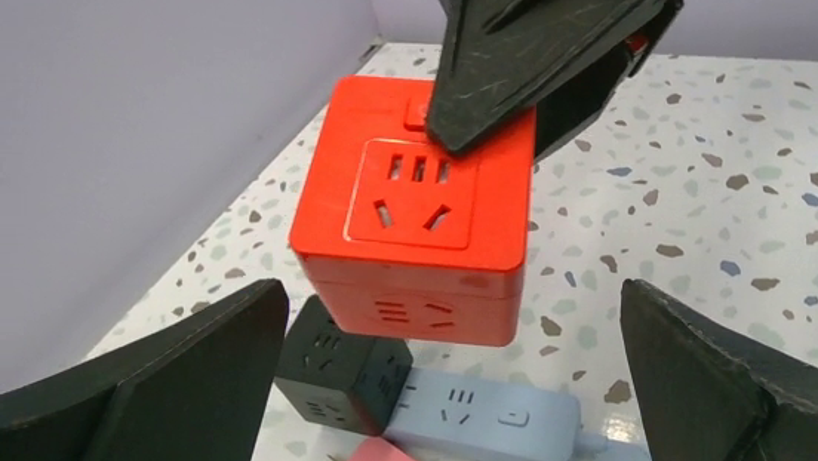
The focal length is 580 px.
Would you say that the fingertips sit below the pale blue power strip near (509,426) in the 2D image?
no
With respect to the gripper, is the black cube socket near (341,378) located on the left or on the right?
left
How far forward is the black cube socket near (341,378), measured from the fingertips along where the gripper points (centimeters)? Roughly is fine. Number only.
6
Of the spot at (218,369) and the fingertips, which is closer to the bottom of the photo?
the spot at (218,369)
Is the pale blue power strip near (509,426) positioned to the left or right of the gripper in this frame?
right
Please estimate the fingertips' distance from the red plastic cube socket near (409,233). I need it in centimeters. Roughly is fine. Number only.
2
